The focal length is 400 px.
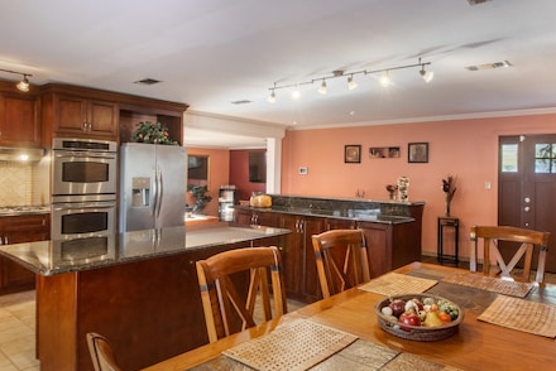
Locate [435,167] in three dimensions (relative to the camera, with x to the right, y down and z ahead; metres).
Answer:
(2.60, -0.31, 6.58)

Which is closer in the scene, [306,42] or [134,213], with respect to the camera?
[306,42]

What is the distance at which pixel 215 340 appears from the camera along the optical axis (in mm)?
1499

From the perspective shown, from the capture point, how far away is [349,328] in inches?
58.1

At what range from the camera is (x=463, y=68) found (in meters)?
3.63

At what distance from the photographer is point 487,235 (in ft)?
8.35

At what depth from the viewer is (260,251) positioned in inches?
71.9

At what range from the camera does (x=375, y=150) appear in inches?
288

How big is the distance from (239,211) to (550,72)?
12.0ft

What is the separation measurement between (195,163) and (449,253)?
8989 millimetres

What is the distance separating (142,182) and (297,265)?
223 cm

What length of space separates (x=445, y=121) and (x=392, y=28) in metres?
4.25

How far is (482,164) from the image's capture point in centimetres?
609

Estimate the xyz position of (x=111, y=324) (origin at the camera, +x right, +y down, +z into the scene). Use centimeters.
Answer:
(-94, 79, 235)

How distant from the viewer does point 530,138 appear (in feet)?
18.6

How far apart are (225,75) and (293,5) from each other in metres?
1.81

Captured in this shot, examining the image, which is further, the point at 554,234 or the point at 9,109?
the point at 554,234

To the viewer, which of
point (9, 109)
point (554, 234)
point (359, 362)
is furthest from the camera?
point (554, 234)

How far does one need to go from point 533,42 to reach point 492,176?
11.6 feet

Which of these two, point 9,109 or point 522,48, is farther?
point 9,109

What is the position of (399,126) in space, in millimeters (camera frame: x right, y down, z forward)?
(2148, -1034, 7004)

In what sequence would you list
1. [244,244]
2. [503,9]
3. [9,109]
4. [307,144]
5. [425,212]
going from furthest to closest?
[307,144]
[425,212]
[9,109]
[244,244]
[503,9]

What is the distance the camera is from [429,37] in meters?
2.83
